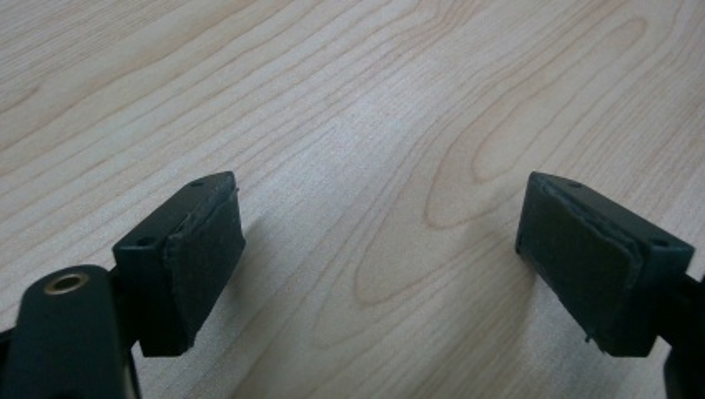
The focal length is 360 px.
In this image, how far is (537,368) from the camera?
0.090 m

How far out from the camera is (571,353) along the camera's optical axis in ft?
0.299

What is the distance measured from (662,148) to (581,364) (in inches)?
3.14

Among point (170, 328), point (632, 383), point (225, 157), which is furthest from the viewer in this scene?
point (225, 157)

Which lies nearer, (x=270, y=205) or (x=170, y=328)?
(x=170, y=328)

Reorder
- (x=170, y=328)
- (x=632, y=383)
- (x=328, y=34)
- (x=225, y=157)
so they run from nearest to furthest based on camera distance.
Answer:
(x=170, y=328)
(x=632, y=383)
(x=225, y=157)
(x=328, y=34)

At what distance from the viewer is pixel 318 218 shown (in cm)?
10.6

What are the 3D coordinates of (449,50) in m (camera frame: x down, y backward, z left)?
(-0.056, -0.136, -0.037)

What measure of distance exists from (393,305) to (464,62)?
93mm

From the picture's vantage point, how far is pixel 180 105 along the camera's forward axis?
0.402ft

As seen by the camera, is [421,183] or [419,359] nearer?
[419,359]

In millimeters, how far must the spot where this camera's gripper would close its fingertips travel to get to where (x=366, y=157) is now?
17

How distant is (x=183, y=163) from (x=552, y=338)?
0.117 meters

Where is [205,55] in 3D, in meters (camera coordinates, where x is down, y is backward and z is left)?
(-0.053, -0.132, 0.054)

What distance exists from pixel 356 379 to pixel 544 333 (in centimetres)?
5.0

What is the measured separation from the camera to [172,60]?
0.131 metres

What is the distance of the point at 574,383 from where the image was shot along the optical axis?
88 millimetres

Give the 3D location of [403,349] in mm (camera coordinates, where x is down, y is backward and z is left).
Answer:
(38, -91, -13)

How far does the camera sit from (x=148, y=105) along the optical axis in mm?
123

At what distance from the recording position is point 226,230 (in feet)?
0.269

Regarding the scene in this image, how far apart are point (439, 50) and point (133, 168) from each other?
0.373 feet

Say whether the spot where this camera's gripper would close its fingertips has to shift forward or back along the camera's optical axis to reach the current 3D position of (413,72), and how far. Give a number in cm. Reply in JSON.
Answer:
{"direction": "forward", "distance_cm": 1.9}

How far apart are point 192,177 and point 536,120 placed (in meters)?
0.115

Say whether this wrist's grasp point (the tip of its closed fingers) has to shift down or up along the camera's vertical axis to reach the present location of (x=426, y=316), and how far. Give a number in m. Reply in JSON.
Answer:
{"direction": "down", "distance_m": 0.029}

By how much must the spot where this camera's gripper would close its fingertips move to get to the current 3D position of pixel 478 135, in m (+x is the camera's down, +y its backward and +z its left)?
(-0.023, -0.008, -0.032)

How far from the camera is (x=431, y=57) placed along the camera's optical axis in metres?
0.134

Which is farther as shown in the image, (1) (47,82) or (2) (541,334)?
(1) (47,82)
